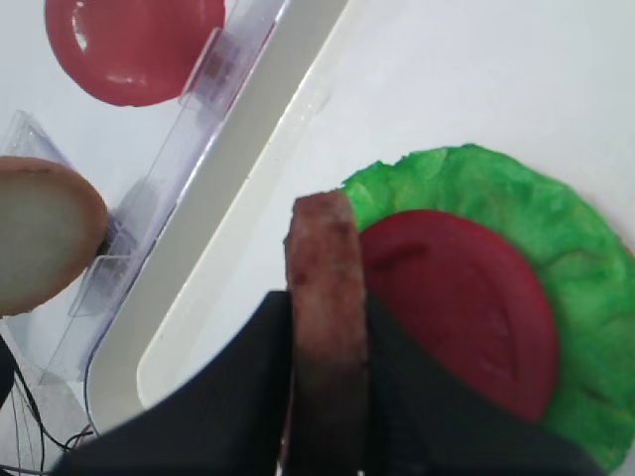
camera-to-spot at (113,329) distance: 10 in
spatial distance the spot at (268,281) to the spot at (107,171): 6 in
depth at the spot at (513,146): 7 in
